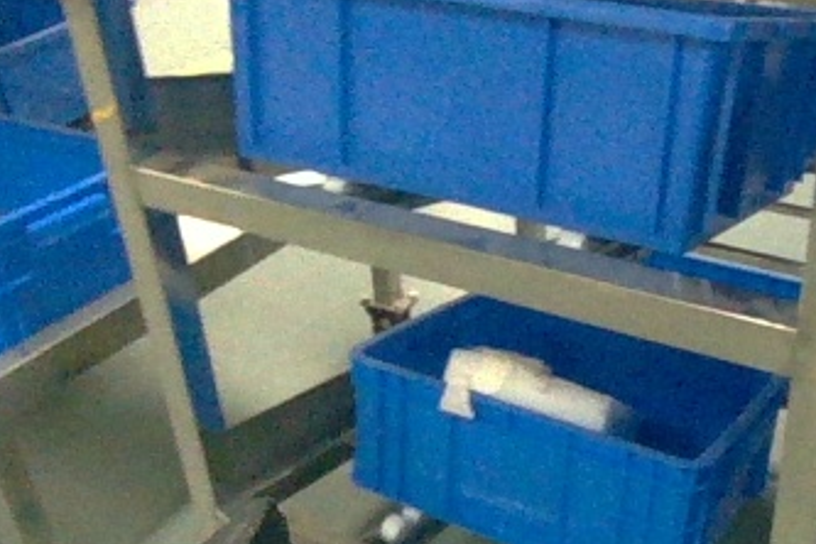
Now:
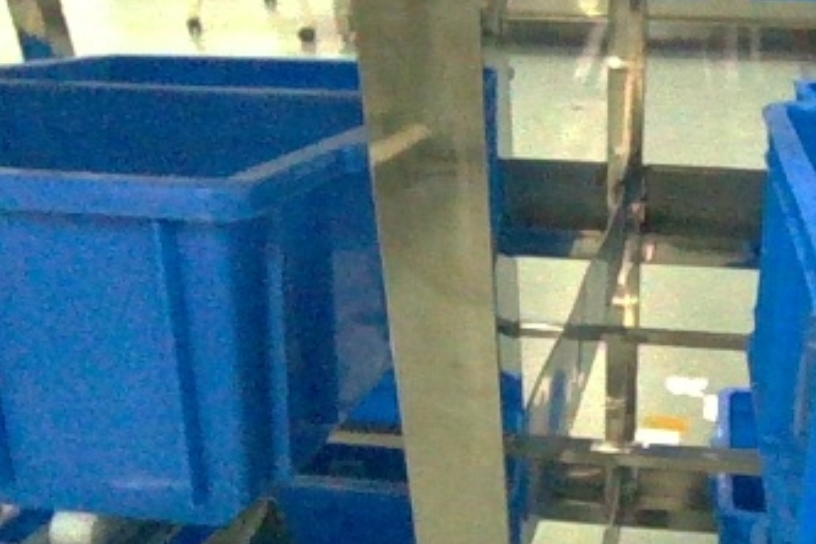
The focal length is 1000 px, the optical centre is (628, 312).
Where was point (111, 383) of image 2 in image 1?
[619, 144]
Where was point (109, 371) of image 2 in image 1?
[620, 135]
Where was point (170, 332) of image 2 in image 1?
[666, 111]
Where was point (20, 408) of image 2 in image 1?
[559, 155]
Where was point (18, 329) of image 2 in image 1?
[571, 103]
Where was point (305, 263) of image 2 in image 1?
[746, 91]
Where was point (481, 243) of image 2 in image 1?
out of view
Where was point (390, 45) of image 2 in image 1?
out of view
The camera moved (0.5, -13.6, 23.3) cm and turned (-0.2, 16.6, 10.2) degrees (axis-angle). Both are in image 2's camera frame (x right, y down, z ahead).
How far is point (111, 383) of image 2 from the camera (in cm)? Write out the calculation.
In image 1: (619, 144)
Lens distortion: small
With the camera's turn undone = (619, 144) rotated by (0.2, -16.6, -10.2) degrees = (289, 163)
Shift in y = 163 − 383 = -220 px
Pixels from centre = 163 − 312 = -149 px
Depth = (focal length × move down − pixels from centre × move ahead) ÷ shift = (1000 × (-13.6) − (-149) × 23.3) ÷ (-220) = (-13600 − (-3471.7)) ÷ (-220) = -10128.3 ÷ (-220) = 46.0 cm
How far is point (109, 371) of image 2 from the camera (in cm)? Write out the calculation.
In image 1: (620, 135)
Lens distortion: small
With the camera's turn undone = (620, 135) rotated by (0.2, -16.6, -10.2) degrees = (289, 154)
Shift in y = 154 − 371 = -217 px
Pixels from centre = 154 − 312 = -158 px
Depth = (focal length × move down − pixels from centre × move ahead) ÷ shift = (1000 × (-13.6) − (-158) × 23.3) ÷ (-217) = (-13600 − (-3681.4)) ÷ (-217) = -9918.6 ÷ (-217) = 45.7 cm
